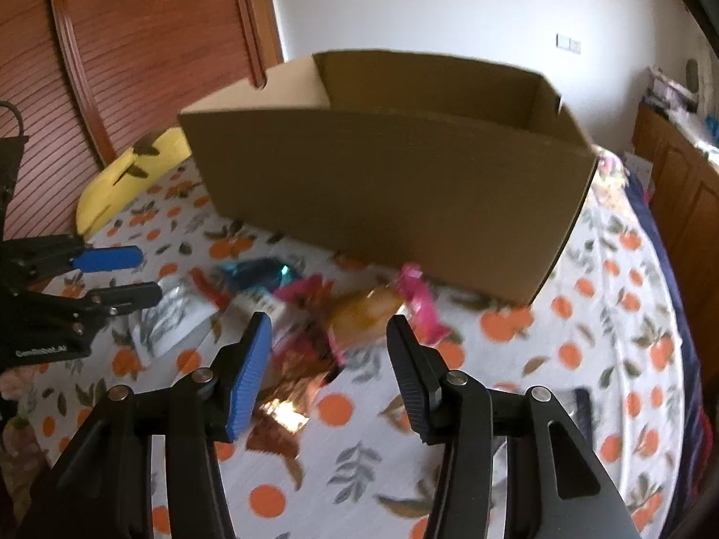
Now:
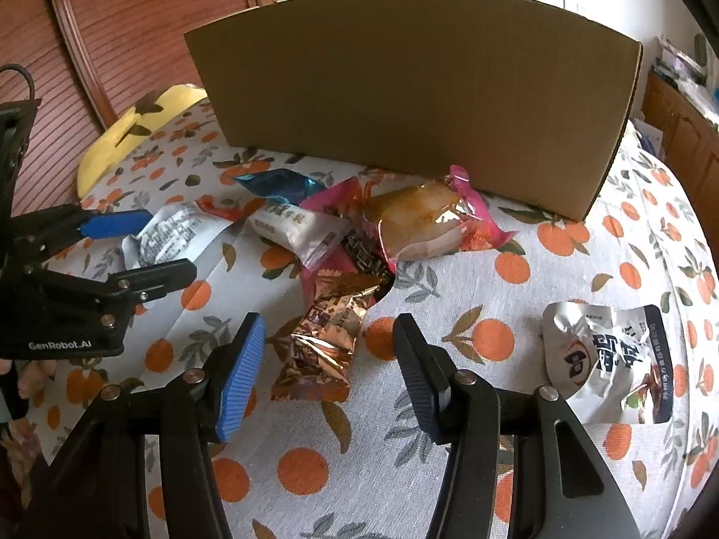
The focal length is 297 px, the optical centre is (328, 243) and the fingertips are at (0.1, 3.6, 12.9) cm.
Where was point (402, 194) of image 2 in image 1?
[352, 300]
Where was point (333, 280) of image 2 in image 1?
[296, 360]
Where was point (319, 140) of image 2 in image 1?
[297, 225]
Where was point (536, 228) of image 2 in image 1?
[480, 317]
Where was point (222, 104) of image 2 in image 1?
[213, 183]
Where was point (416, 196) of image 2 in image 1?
[364, 303]
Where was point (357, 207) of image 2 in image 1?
[319, 301]
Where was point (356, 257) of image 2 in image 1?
[315, 344]
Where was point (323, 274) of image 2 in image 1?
[290, 355]
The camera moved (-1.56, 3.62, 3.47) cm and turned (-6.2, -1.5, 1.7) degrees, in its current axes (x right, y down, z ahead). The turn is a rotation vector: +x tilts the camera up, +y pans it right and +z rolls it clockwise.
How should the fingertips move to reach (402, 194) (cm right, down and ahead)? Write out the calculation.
Match in image 1: (352, 300)
Lens distortion: small
Corrected for the turn = (352, 300) rotated by (6.2, 1.5, -1.7) degrees = (361, 266)
Parallax in y = 266 − 194 = 72 px
Pixels from centre = 266 − 243 = 23 px
Depth = (focal length × move down − pixels from centre × move ahead) / parallax = (297 × 3.62 − 23 × 3.47) / 72 = (1075.14 − 79.81) / 72 = 995.33 / 72 = 13.8 cm
Right of the camera ≈ 3.6 cm
Down from the camera ≈ -2.4 cm
Offset = (right, down, depth) − fingertips = (3.6, -2.4, 13.8) − (0.1, 3.6, 12.9) = (3.5, -6.0, 0.9) cm
Is that point where the fingertips would close? no
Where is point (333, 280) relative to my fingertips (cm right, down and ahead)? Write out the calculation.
Match in image 1: (296, 360)
Lens distortion: too large to triangulate
Estimated depth ≈ 13.3 cm
Right of the camera = (x − centre x) × depth / focal length = (333 − 328) × 13.3 / 297 = 0.2 cm
Down from the camera = (y − centre y) × depth / focal length = (280 − 243) × 13.3 / 297 = 1.7 cm
Offset = (right, down, depth) − fingertips = (0.2, 1.7, 13.3) − (0.1, 3.6, 12.9) = (0.1, -1.9, 0.4) cm
Is that point where the fingertips would close? no
